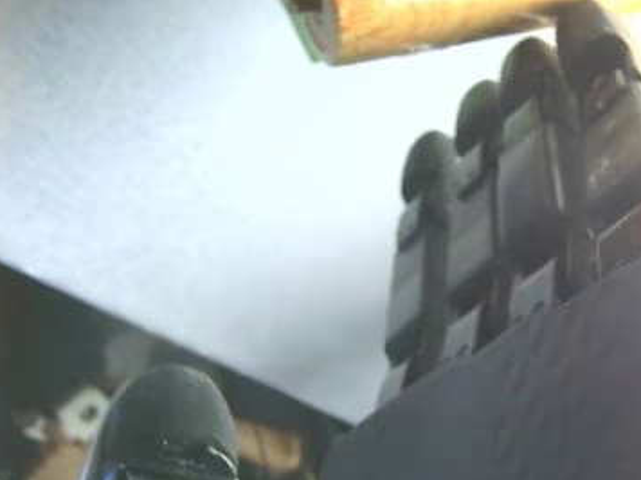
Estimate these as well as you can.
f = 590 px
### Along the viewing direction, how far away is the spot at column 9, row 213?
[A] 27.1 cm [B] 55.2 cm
[A]

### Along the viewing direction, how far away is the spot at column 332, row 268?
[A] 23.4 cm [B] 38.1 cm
[B]

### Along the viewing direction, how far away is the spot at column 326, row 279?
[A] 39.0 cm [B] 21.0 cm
[A]

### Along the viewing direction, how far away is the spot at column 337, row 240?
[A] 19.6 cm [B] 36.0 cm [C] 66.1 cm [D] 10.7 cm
[B]

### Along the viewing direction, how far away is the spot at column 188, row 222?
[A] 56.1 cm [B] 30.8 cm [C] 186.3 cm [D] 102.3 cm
[B]

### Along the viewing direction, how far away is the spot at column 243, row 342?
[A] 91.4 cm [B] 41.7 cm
[B]

